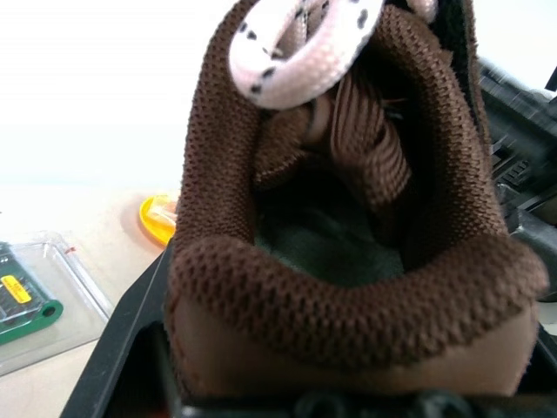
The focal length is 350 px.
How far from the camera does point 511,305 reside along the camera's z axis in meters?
0.061

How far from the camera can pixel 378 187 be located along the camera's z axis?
64 millimetres

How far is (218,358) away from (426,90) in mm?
63

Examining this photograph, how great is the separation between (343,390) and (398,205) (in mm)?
36

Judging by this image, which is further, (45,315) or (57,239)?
(57,239)

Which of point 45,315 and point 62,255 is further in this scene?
point 62,255

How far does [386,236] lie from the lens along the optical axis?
0.074 meters

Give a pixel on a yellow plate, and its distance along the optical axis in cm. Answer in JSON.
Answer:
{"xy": [157, 218], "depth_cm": 50.8}

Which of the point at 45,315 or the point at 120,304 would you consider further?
the point at 45,315

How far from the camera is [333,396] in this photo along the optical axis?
0.198 ft

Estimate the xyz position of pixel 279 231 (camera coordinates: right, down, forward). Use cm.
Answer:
(0.0, 0.5, 7.9)

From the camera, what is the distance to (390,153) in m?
0.063

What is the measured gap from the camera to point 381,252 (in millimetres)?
84

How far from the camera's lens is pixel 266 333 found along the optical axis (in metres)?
0.061

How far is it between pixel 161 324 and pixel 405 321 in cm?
4.5

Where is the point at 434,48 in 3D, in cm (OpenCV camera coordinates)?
(2.9, -2.9, 6.2)

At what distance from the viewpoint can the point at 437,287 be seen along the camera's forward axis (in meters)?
0.063
